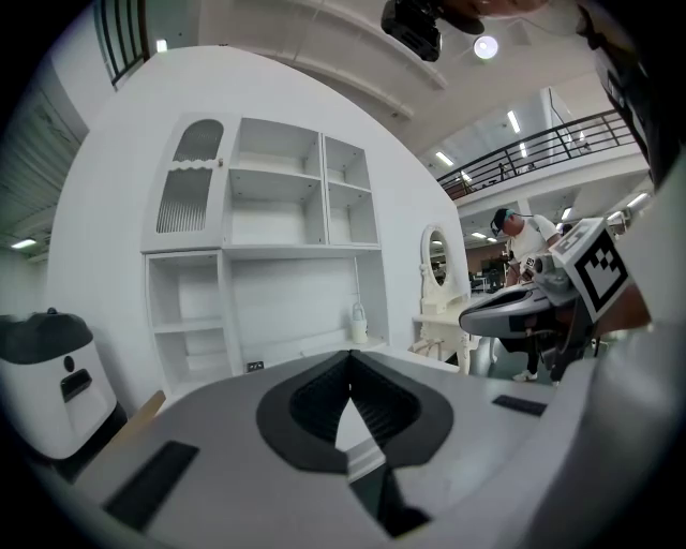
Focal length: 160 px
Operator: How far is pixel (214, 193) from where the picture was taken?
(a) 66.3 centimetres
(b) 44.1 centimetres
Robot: (b) 44.1 centimetres
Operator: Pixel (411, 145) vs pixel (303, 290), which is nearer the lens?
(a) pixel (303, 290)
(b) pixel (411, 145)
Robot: (a) pixel (303, 290)
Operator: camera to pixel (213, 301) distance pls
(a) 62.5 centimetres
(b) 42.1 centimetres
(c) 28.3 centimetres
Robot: (a) 62.5 centimetres
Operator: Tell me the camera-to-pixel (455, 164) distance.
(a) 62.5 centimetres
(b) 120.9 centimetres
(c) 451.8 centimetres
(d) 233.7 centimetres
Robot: (c) 451.8 centimetres
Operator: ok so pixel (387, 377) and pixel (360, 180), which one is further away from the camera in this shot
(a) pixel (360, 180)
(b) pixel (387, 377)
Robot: (a) pixel (360, 180)
